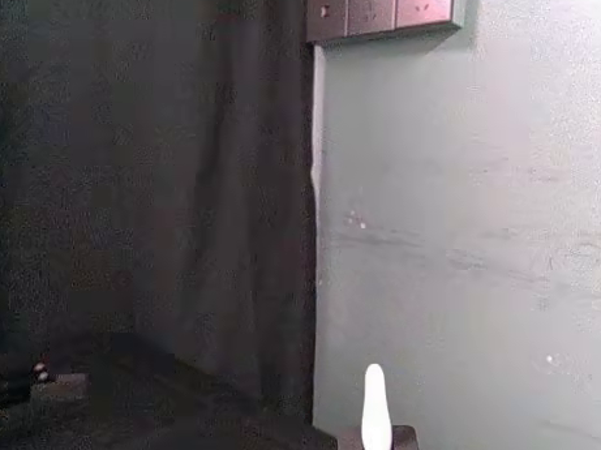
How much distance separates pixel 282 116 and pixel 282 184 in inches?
4.44

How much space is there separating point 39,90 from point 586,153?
720mm

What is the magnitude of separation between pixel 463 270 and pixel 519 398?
0.644ft

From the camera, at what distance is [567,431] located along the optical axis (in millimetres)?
646

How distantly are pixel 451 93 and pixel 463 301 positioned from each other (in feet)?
0.999

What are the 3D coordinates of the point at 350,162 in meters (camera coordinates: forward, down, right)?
(0.870, -0.105, 0.085)

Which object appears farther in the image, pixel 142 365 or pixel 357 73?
pixel 357 73

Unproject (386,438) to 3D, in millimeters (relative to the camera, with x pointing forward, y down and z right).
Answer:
(144, 62, 25)

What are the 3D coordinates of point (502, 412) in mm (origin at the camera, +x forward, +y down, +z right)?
(708, 271, 292)

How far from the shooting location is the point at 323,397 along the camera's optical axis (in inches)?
37.31

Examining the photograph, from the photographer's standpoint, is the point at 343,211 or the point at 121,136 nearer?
the point at 121,136

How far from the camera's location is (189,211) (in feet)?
2.820

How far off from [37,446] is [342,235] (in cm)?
54.3

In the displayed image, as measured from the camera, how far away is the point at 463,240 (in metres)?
0.735

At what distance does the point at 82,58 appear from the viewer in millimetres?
749

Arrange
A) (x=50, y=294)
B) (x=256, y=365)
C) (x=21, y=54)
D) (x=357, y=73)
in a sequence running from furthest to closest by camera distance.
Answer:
(x=256, y=365) > (x=357, y=73) > (x=50, y=294) > (x=21, y=54)

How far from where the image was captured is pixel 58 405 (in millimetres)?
595

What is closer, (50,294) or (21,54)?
(21,54)

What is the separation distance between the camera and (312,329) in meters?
0.917

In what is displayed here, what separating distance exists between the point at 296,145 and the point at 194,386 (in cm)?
42.9

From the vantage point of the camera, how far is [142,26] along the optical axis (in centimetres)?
77.9

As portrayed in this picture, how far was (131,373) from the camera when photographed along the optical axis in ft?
2.259

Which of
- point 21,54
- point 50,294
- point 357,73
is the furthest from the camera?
point 357,73
